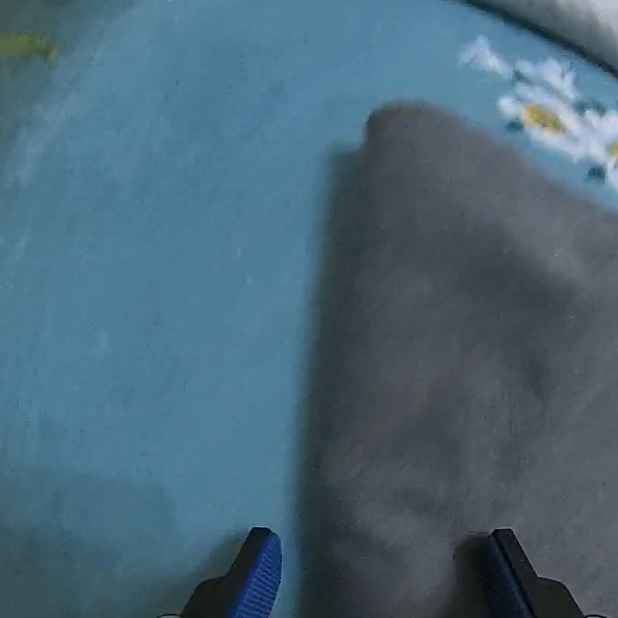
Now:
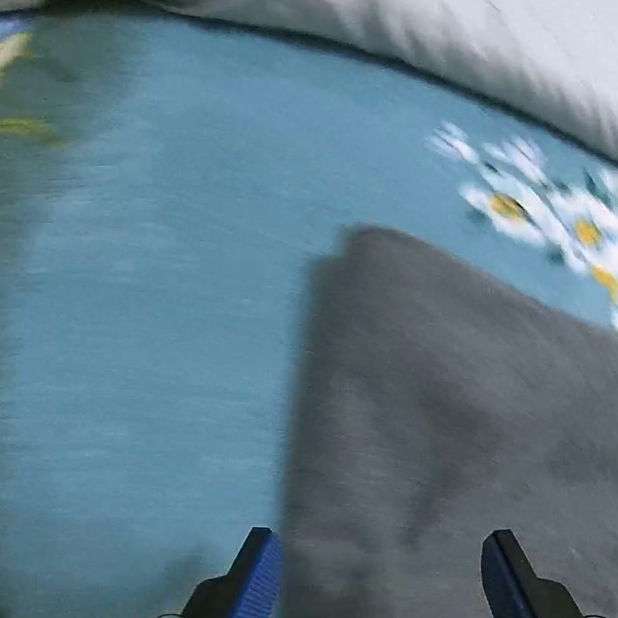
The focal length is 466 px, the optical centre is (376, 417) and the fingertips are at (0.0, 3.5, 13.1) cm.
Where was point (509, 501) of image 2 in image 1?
[556, 429]
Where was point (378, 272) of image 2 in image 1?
[411, 154]
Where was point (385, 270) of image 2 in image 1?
[418, 152]
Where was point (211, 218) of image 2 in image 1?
[220, 114]
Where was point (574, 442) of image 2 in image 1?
out of view
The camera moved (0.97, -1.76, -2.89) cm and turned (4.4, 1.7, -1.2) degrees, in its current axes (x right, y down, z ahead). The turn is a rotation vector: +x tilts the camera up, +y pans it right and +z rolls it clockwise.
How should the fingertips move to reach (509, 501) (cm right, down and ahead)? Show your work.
Same point in image 1: (556, 429)
Lens distortion: too large to triangulate
Estimated depth ≈ 19.0 cm
Right of the camera ≈ 5.6 cm
Down from the camera ≈ 3.5 cm
From the fingertips = (right, down, depth) − fingertips = (5.6, 3.5, 19.0) − (0.0, 3.5, 13.1) = (5.6, 0.0, 5.9) cm
Between the fingers? no
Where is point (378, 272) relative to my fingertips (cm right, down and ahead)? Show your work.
Same point in image 1: (411, 154)
Lens distortion: too large to triangulate
Estimated depth ≈ 18.0 cm
Right of the camera ≈ 0.1 cm
Down from the camera ≈ -5.8 cm
From the fingertips = (right, down, depth) − fingertips = (0.1, -5.8, 18.0) − (0.0, 3.5, 13.1) = (0.1, -9.3, 4.9) cm
Between the fingers? no
